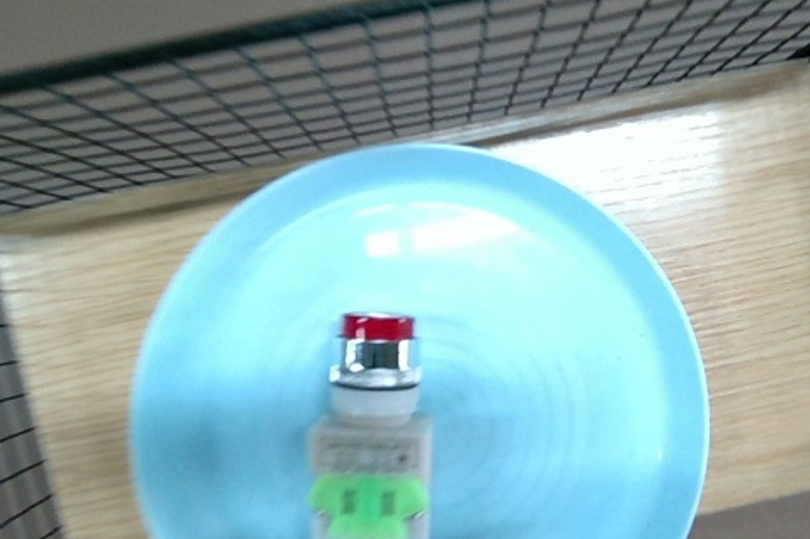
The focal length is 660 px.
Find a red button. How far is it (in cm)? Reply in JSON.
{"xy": [361, 325], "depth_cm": 20.9}
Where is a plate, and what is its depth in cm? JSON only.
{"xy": [565, 388], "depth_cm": 22.2}
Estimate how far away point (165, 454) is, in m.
0.206
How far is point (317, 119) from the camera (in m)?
0.183
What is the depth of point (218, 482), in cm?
21.5
